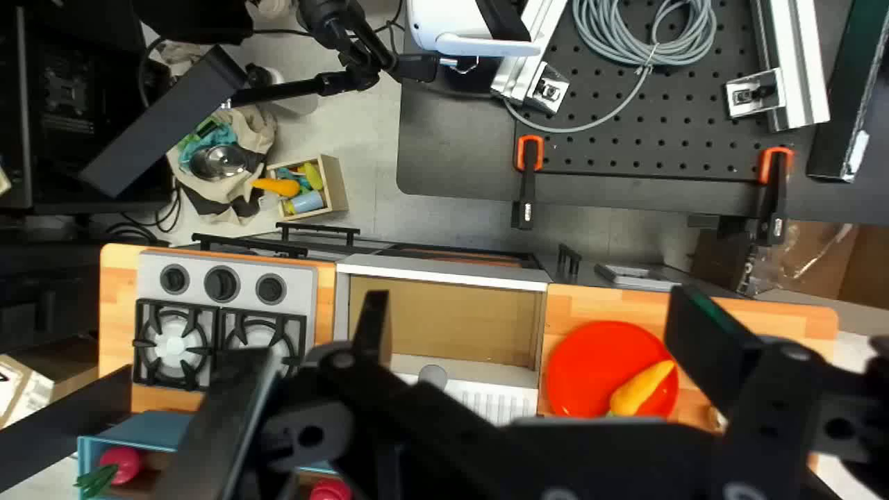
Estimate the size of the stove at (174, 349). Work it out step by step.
True size ≈ 14.1 cm
Endpoints: (170, 387), (179, 303)
Size in pixels = √((179 - 170)² + (387 - 303)²) = 84 px
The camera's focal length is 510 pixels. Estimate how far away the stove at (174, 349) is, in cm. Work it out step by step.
Depth = focal length × true size / size in pixels = 510 × 14.1 / 84 = 85.6 cm
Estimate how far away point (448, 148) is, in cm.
76.7
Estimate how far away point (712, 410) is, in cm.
73.7
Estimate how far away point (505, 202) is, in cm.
132.0
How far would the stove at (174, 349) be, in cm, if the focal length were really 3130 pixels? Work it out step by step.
Depth = focal length × true size / size in pixels = 3130 × 14.1 / 84 = 525.4 cm
